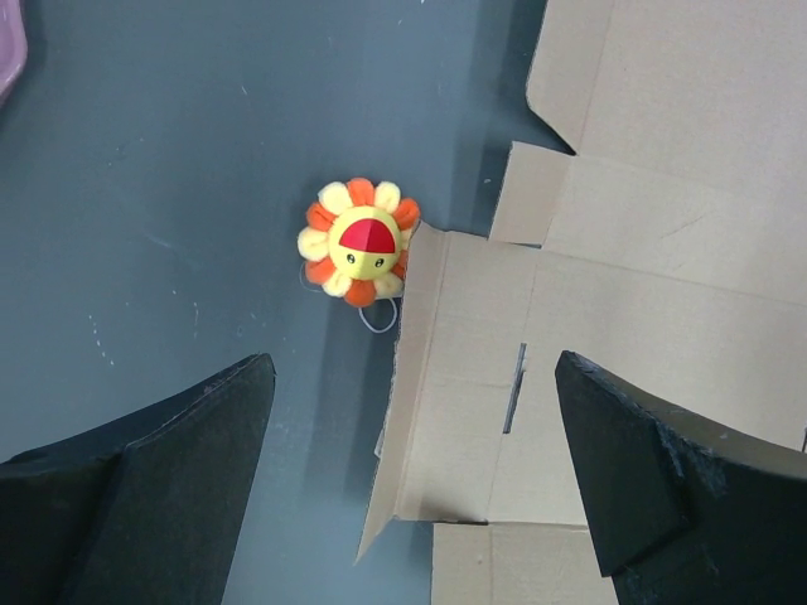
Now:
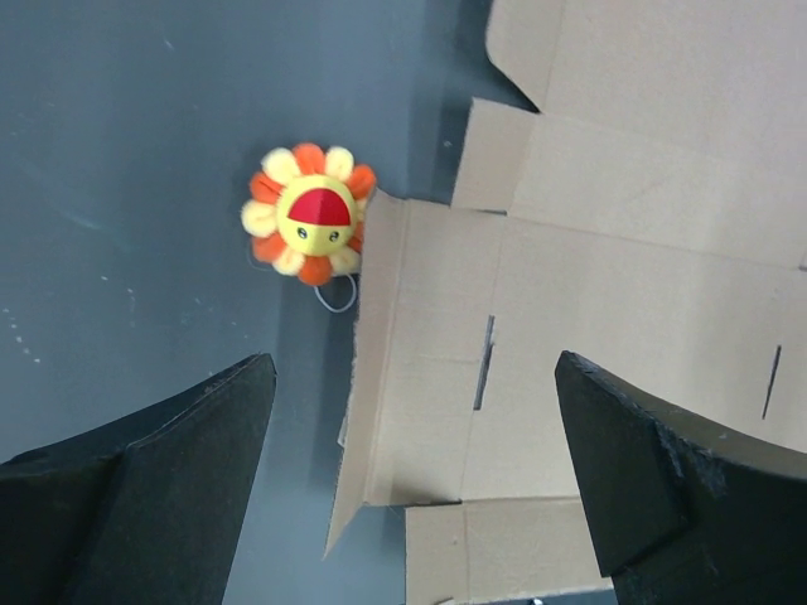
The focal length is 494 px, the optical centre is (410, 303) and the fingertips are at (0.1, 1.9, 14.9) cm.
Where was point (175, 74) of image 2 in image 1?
[247, 116]
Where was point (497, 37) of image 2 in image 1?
[536, 86]
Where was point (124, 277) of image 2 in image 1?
[191, 292]
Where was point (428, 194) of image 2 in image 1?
[467, 227]
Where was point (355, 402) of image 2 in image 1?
[392, 418]
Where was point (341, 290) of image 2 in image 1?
[383, 312]
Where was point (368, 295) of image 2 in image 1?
[408, 318]
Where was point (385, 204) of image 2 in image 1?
[427, 235]
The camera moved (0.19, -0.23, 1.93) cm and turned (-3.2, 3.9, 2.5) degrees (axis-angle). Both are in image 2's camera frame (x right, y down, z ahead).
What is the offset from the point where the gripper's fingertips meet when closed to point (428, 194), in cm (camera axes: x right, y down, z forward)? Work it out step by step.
Match in image 1: (467, 227)
Lens distortion: small
Corrected for the turn = (467, 227) rotated by (3.2, -3.9, -2.5) degrees = (430, 197)
Disparity in y = 197 − 194 = 3 px, too small to triangulate
Estimated depth ≈ 27.5 cm
Right of the camera = (x − centre x) × depth / focal length = (428 − 410) × 27.5 / 494 = 1.0 cm
Down from the camera = (y − centre y) × depth / focal length = (194 − 303) × 27.5 / 494 = -6.1 cm
Offset = (right, down, depth) − fingertips = (1.0, -6.1, 27.5) − (0.1, 1.9, 14.9) = (0.9, -8.0, 12.6) cm
Would closing now pinch that exact spot? no
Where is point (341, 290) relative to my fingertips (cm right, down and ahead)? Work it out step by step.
Match in image 1: (383, 312)
Lens distortion: small
Corrected for the turn = (383, 312) rotated by (3.2, -3.9, -2.5) degrees = (349, 286)
Disparity in x = 349 − 341 = 8 px, too small to triangulate
Estimated depth ≈ 26.8 cm
Right of the camera = (x − centre x) × depth / focal length = (341 − 410) × 26.8 / 494 = -3.7 cm
Down from the camera = (y − centre y) × depth / focal length = (290 − 303) × 26.8 / 494 = -0.7 cm
Offset = (right, down, depth) − fingertips = (-3.7, -0.7, 26.8) − (0.1, 1.9, 14.9) = (-3.8, -2.6, 11.9) cm
Would closing now pinch that exact spot? no
